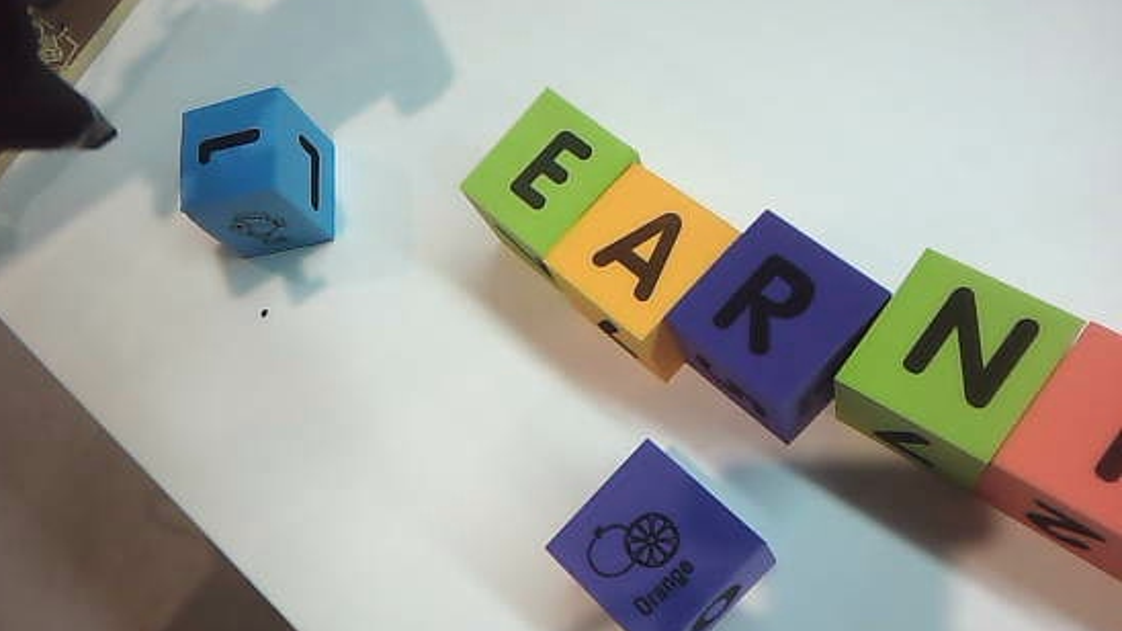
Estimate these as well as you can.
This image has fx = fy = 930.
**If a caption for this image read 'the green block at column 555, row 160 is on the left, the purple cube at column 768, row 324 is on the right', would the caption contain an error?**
no

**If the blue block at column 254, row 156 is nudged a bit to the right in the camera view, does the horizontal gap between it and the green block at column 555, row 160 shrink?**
yes

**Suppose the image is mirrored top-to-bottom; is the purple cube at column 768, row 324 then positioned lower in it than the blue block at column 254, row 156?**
no

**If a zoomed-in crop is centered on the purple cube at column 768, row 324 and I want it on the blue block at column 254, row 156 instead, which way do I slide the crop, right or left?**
left

